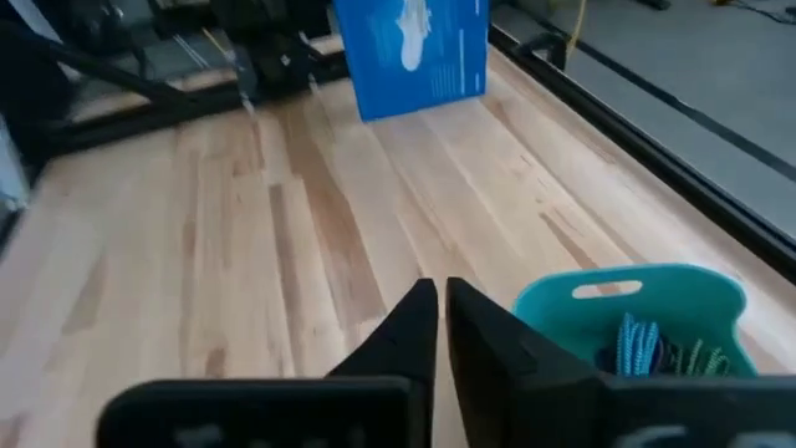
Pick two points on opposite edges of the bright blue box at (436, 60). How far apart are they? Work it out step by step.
Actual size ≈ 18.4 cm
Edges: (347, 60), (485, 60)
Apparent size = 485 − 347 = 138 px
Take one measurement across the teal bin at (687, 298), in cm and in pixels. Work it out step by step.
Actual size ≈ 13.7 cm
Edges: (516, 303), (735, 322)
Apparent size = √((735 − 516)² + (322 − 303)²) = 220 px
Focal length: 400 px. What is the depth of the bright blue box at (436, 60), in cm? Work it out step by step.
Distance from the camera = focal length × actual size / apparent size = 400 × 18.4 / 138 = 53.3 cm
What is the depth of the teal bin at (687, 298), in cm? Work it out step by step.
Distance from the camera = focal length × actual size / apparent size = 400 × 13.7 / 220 = 24.9 cm
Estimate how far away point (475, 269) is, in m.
0.38
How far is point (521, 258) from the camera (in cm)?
37.8
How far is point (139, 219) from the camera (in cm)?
48.3
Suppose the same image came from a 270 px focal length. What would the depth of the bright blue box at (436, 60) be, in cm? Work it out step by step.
Distance from the camera = focal length × actual size / apparent size = 270 × 18.4 / 138 = 36.0 cm
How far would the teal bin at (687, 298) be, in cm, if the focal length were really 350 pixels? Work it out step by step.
Distance from the camera = focal length × actual size / apparent size = 350 × 13.7 / 220 = 21.8 cm
